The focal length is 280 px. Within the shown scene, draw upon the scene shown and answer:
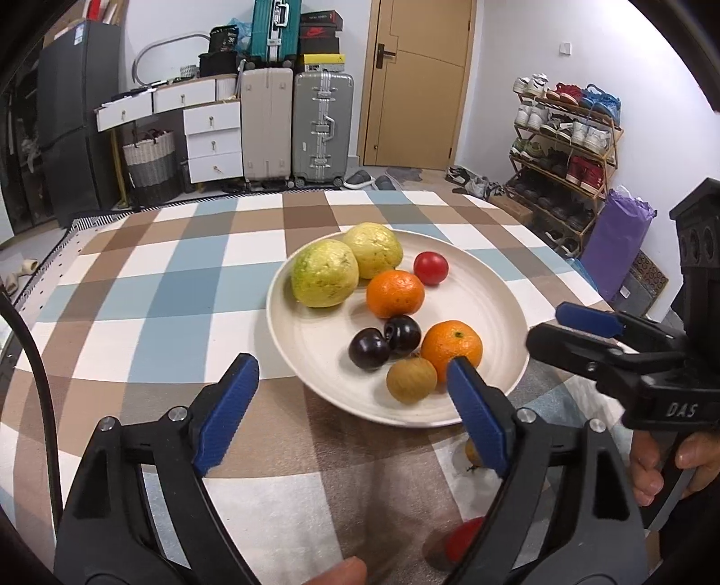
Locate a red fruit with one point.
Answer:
(463, 538)

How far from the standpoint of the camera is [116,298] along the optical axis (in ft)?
0.644

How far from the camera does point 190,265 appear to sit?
246mm

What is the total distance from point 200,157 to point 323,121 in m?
0.763

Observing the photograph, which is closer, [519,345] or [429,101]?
[519,345]

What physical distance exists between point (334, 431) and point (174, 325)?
148 millimetres

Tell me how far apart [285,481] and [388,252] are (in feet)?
0.580

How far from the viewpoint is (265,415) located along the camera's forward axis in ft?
0.471

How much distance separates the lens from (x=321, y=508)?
10.4cm

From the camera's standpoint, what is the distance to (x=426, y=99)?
187.5 cm

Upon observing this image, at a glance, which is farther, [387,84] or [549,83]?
[387,84]

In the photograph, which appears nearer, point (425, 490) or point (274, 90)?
point (425, 490)

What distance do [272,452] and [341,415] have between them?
0.152 ft

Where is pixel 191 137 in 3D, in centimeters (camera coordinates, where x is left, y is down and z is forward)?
(93.3, -83.6, 124.9)

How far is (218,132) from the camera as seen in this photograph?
1.293 metres

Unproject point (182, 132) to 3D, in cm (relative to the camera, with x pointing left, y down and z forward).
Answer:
(109.1, -95.3, 133.8)

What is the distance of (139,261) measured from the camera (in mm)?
244

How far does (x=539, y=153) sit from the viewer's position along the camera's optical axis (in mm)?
1218
